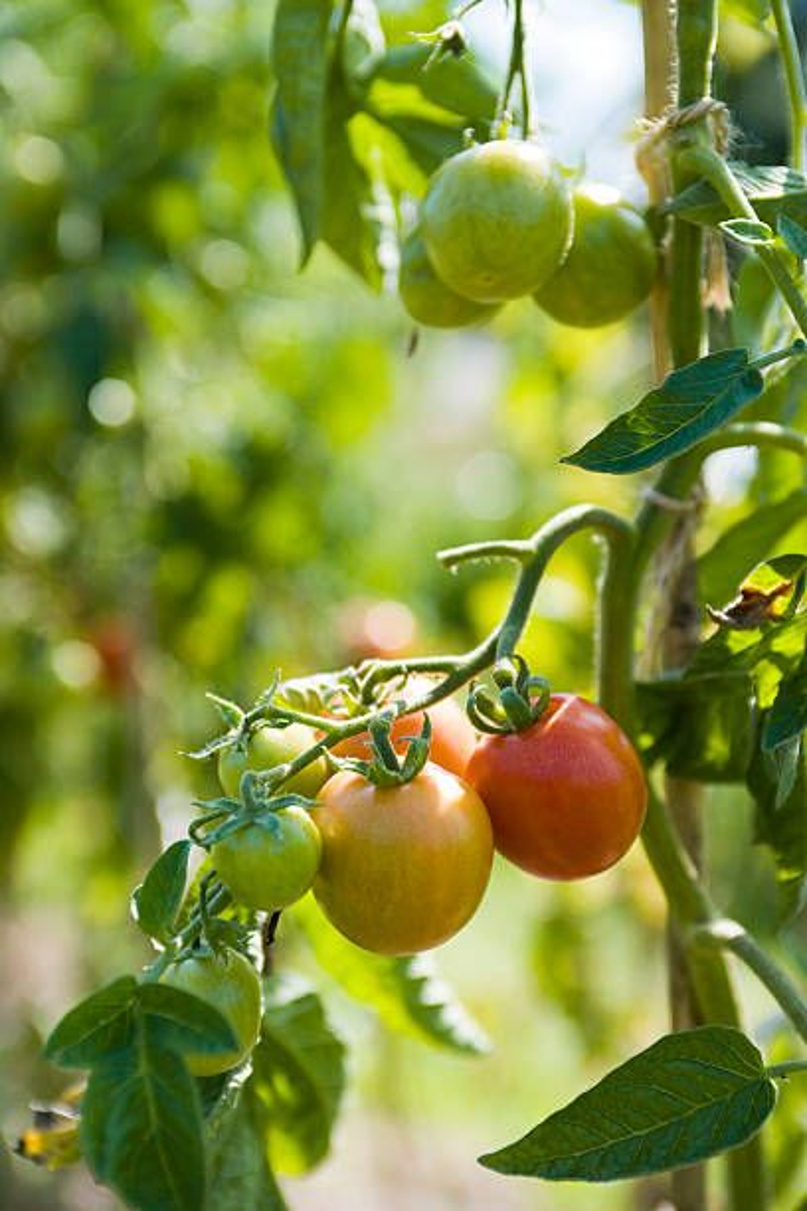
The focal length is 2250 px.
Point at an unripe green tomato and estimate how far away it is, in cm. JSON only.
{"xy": [497, 220], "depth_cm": 62.8}
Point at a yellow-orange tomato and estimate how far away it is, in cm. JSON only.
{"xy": [402, 859], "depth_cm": 58.5}
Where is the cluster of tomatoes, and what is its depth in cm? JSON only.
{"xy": [416, 834], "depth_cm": 58.6}
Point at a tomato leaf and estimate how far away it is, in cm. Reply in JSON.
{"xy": [651, 1113], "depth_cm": 58.0}
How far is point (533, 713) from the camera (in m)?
0.626
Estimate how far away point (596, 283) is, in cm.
68.0
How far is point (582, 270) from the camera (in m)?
0.677
